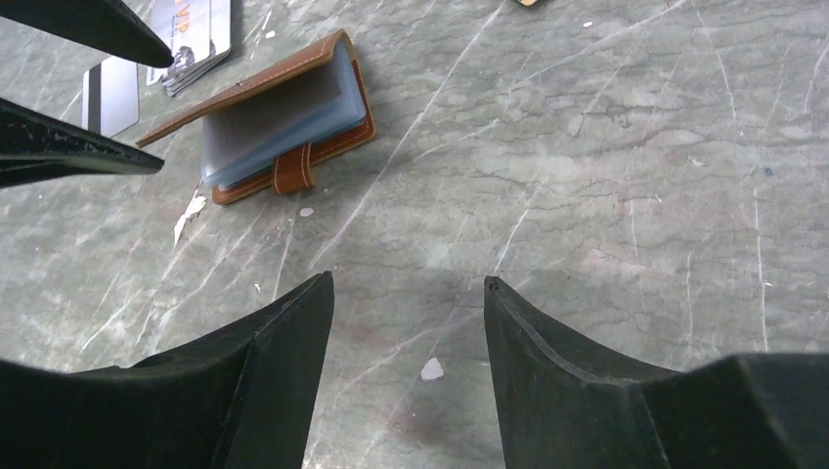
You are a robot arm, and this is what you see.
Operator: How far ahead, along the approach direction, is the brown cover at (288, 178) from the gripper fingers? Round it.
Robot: Along the gripper's pointing direction, the brown cover at (288, 178) lies ahead of the fingertips by 8 cm.
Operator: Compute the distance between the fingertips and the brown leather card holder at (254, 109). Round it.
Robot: The brown leather card holder at (254, 109) lies roughly 15 cm from the fingertips.
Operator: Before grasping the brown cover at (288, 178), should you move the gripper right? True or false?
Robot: false
